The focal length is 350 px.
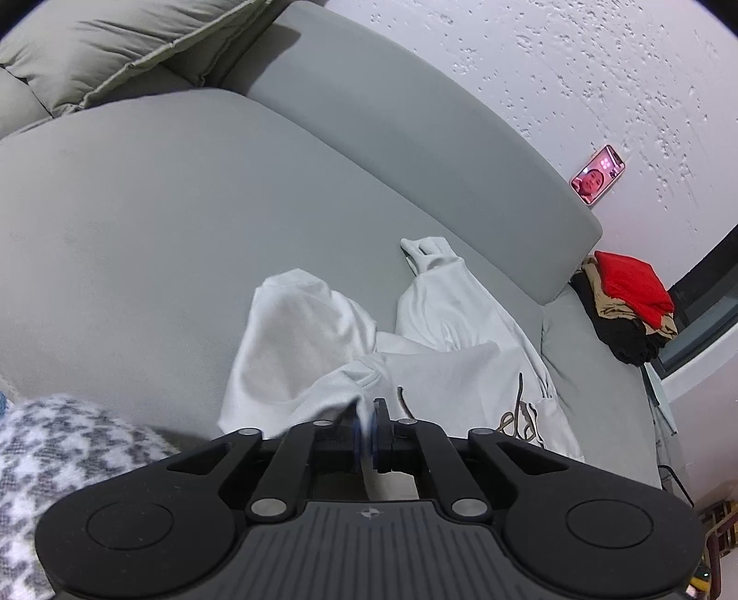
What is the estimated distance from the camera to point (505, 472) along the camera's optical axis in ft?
0.23

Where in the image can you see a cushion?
(115, 46)

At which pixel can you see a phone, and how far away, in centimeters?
(597, 173), 61.9 centimeters

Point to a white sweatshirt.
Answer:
[443, 341]

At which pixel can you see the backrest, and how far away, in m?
(415, 124), 0.571 m

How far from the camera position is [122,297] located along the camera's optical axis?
0.19 metres

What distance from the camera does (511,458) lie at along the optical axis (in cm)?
8.5

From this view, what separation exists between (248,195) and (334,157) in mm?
258

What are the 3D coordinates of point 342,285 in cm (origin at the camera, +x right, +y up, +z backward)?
(-2.6, 3.7, -33.5)

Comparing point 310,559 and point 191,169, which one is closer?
point 310,559

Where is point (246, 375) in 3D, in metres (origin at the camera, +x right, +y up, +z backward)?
(-0.071, -0.030, -0.190)

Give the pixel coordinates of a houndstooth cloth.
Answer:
[55,461]

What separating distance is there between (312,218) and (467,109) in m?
0.43

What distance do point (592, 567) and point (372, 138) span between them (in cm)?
67.3

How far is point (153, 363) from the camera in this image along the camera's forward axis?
0.18 meters

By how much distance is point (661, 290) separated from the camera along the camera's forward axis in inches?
22.54

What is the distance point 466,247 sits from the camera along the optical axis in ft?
2.01

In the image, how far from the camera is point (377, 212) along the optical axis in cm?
48.9

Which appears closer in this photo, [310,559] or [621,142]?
[310,559]

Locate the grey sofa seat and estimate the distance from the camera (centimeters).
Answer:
[138, 221], 23.4 centimeters

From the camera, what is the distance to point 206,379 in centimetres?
19.4

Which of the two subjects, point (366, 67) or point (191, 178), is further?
point (366, 67)

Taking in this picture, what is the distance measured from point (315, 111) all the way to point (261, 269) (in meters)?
0.46
